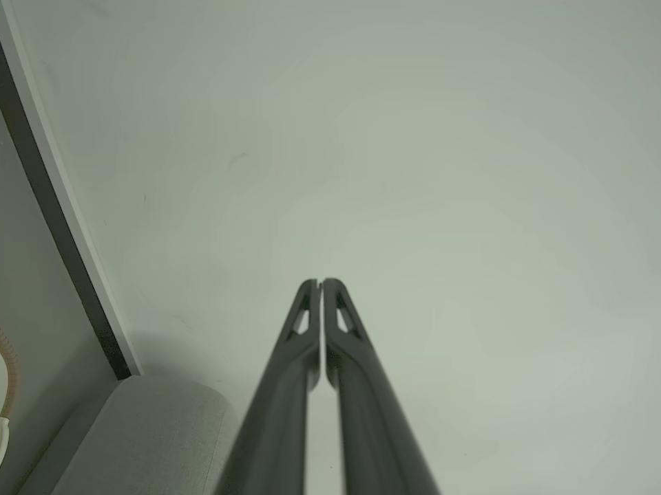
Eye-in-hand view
[INFO] point (255, 359) range from camera: 78 centimetres.
[INFO] point (598, 92) camera range: 52 centimetres.
[INFO] far object point (583, 359) vs point (522, 221): Point (583, 359).
[INFO] sensor-to-point (69, 298) distance: 64 centimetres.
